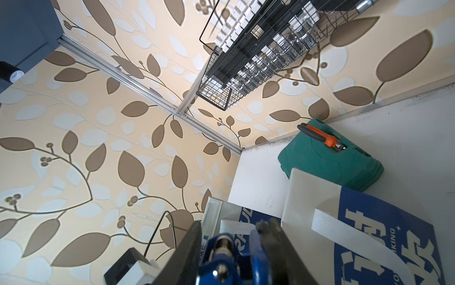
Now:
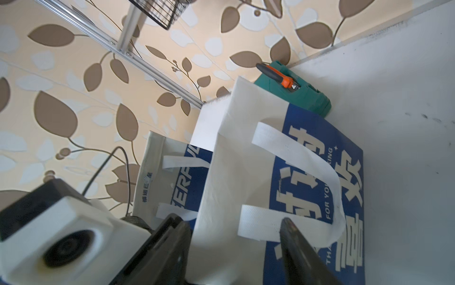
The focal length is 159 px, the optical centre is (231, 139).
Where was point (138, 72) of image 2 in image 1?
[189, 128]
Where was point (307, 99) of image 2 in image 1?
[356, 162]
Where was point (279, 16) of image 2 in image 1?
[316, 84]
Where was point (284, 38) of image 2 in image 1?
[321, 99]
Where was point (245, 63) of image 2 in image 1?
[284, 118]
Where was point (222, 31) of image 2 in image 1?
[263, 97]
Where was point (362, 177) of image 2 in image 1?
[439, 261]
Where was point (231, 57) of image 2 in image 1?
[270, 114]
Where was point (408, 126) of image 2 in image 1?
out of view
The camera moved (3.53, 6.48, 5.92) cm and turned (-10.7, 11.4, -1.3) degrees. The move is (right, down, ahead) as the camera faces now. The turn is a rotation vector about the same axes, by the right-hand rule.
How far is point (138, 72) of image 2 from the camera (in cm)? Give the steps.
In image 1: (189, 128)
Lens distortion: small, but non-square pixels can throw off triangulation
Depth ≈ 74.0 cm
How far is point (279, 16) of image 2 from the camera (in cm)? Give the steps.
In image 1: (316, 84)
Lens distortion: small, but non-square pixels can throw off triangulation
Depth ≈ 41.4 cm
